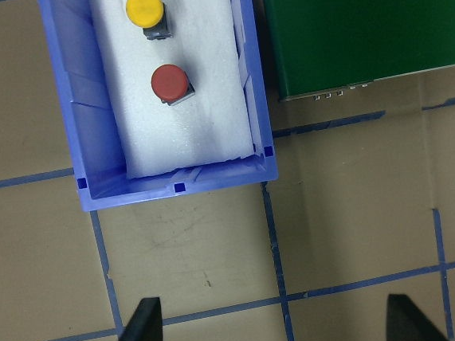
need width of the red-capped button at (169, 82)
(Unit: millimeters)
I'd say 39 mm.
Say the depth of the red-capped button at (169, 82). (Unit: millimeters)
The red-capped button at (169, 82) sits about 392 mm away.
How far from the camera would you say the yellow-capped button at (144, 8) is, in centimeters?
I'd estimate 38.3 cm.
